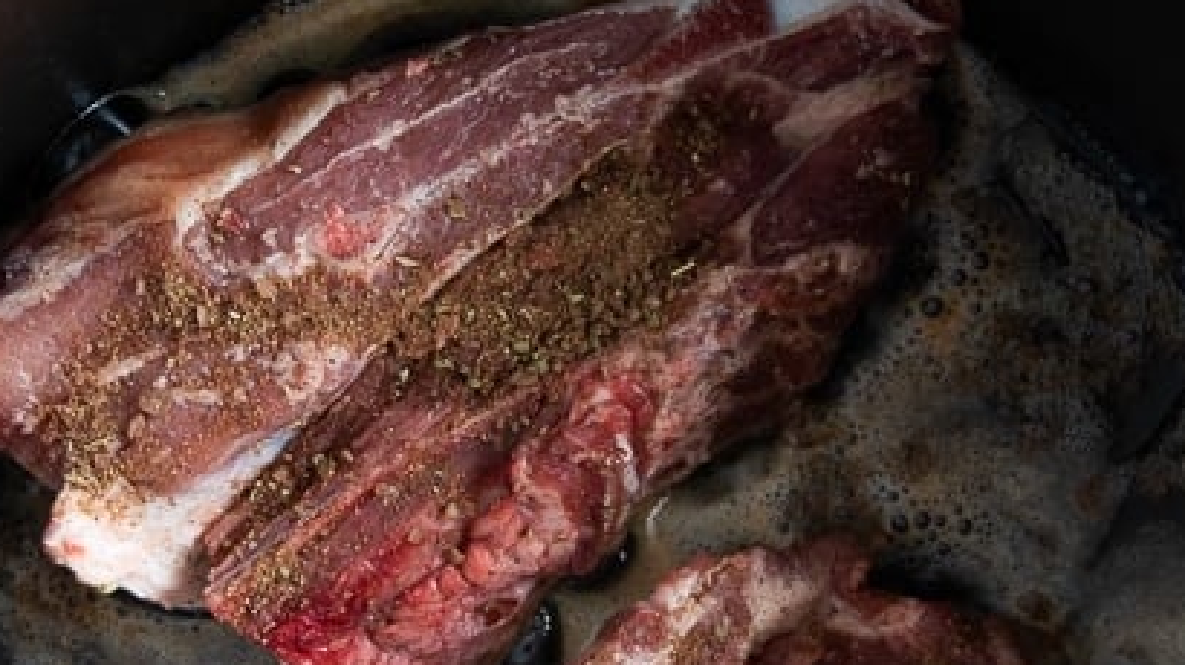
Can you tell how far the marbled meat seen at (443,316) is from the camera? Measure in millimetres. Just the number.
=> 541
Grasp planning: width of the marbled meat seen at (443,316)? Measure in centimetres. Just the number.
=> 8.6
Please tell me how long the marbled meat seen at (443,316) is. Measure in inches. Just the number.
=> 6.3
